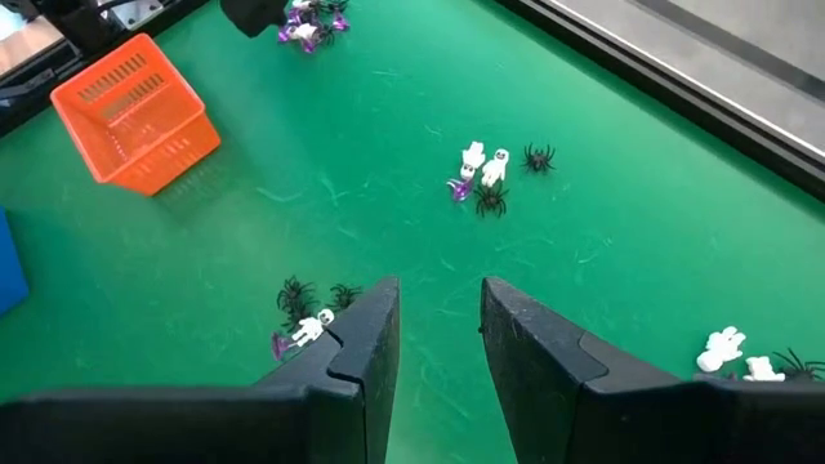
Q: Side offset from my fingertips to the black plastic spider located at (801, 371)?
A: 244 mm to the right
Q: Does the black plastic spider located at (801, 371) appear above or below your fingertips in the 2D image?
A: below
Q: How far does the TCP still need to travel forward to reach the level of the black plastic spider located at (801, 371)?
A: ~125 mm
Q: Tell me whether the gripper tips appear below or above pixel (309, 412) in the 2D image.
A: above
